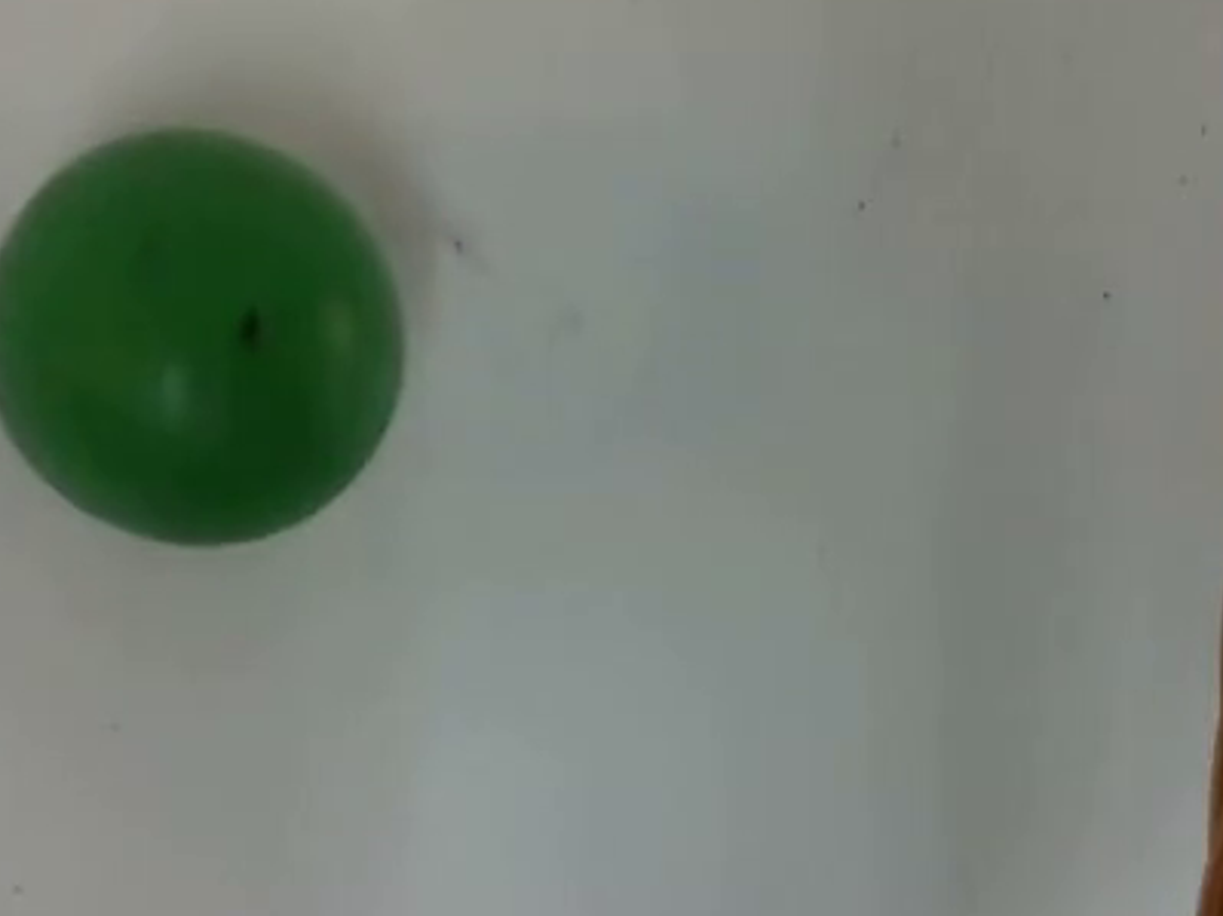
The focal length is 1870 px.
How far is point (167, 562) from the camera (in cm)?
22.9
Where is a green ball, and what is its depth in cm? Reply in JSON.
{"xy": [191, 310], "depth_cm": 19.1}
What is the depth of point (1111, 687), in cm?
30.9
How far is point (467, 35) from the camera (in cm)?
23.7
